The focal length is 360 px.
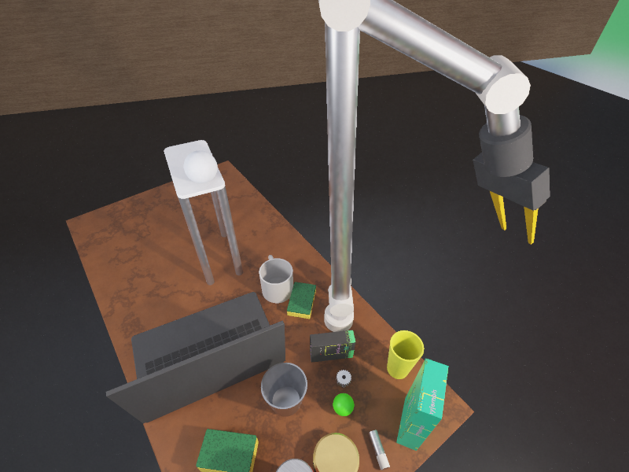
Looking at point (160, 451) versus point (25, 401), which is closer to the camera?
point (160, 451)

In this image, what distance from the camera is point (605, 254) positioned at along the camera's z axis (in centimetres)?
224.8

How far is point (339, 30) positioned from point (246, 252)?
74.2 cm

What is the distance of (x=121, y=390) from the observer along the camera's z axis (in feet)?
1.931

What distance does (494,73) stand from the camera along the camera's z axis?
45.7cm

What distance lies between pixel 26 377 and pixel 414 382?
1.857m

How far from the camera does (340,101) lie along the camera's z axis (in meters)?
0.472

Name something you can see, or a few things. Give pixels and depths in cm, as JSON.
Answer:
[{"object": "battery", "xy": [379, 450], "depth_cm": 69.0}, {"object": "cup", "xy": [284, 388], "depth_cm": 78.3}, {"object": "gear", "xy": [342, 376], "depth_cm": 79.4}, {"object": "sponge", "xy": [227, 451], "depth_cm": 66.7}]

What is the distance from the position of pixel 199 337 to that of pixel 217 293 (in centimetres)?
13.2

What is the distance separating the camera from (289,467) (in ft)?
1.892

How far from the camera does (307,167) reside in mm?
2846

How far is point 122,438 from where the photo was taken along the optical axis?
1514 mm

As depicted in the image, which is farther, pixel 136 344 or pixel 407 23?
pixel 136 344

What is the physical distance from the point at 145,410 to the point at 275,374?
0.250m

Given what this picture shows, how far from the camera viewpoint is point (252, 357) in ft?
2.377

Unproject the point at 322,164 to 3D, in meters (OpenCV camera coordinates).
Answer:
(0.065, -0.568, 2.877)

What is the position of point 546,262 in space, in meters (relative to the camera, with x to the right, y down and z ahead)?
(1.401, 0.159, 2.199)
